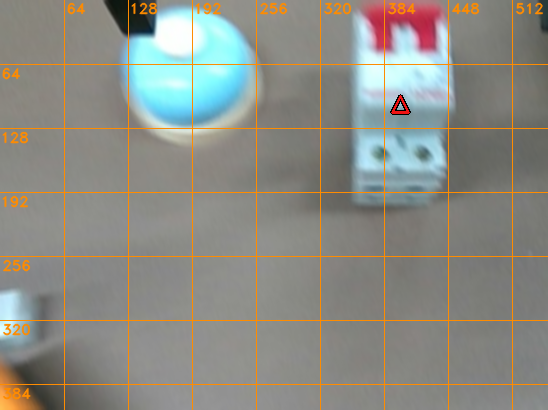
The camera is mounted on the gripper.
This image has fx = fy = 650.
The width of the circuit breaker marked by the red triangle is 0.040m.
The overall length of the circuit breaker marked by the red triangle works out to 0.086m.
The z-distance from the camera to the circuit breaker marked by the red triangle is 0.252m.
